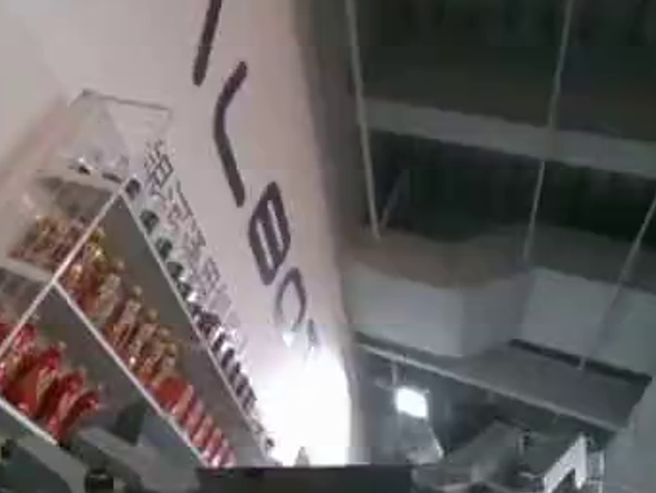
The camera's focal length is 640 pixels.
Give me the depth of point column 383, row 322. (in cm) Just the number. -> 581.2
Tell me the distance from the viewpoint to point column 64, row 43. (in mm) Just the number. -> 1881
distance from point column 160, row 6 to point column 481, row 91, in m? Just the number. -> 2.336
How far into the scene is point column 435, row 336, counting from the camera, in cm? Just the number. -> 556.6
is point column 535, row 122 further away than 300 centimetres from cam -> yes
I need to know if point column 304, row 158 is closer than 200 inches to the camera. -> yes
